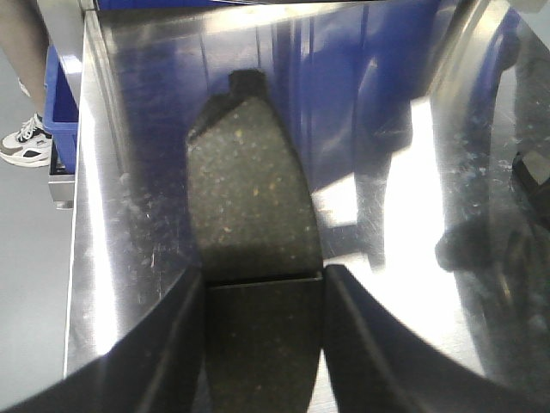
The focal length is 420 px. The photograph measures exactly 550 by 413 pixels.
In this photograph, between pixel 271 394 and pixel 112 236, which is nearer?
pixel 271 394

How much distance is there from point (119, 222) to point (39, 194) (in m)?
1.089

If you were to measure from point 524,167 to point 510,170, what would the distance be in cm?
1.3

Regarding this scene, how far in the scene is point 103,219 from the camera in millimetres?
374

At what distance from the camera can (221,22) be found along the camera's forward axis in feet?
1.818

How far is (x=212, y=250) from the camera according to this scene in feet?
0.361

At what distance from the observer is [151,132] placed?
0.436 meters

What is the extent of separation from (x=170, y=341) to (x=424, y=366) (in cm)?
4.4

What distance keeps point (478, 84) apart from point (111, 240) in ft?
1.509

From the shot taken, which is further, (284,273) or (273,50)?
(273,50)

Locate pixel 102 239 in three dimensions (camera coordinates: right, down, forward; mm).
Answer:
(-139, 45, 363)

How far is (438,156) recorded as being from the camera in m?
0.454

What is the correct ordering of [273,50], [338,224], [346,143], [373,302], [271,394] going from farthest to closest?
[273,50] → [346,143] → [338,224] → [271,394] → [373,302]

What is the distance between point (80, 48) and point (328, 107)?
13.54 inches

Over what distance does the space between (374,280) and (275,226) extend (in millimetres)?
280

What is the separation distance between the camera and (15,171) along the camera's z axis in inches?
52.06

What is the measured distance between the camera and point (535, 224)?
0.416 metres

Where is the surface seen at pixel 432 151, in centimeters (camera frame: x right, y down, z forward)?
(17.8, -3.9, 45.8)

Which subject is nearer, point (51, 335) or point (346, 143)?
point (346, 143)

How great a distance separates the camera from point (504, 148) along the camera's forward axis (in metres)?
0.469

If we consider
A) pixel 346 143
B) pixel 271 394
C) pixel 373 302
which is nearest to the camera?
pixel 373 302

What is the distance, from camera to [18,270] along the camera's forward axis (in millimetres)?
1172

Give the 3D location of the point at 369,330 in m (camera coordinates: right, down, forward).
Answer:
(0.019, 0.027, 0.081)
